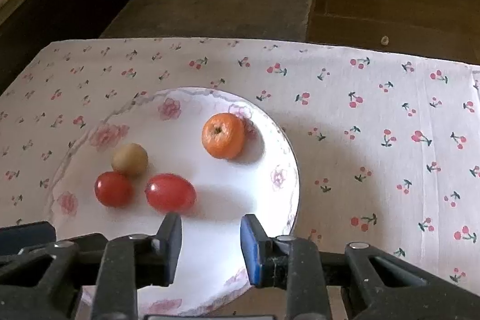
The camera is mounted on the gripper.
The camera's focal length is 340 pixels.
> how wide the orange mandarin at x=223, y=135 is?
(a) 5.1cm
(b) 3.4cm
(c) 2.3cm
(b) 3.4cm
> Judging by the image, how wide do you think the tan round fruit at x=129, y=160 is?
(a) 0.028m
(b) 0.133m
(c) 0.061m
(a) 0.028m
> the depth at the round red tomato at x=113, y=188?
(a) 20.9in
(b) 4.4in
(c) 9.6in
(c) 9.6in
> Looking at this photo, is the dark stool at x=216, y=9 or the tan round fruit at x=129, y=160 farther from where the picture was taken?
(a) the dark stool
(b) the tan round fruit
(a) the dark stool
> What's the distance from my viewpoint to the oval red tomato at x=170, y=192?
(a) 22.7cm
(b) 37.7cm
(a) 22.7cm
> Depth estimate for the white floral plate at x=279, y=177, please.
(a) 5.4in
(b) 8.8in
(b) 8.8in
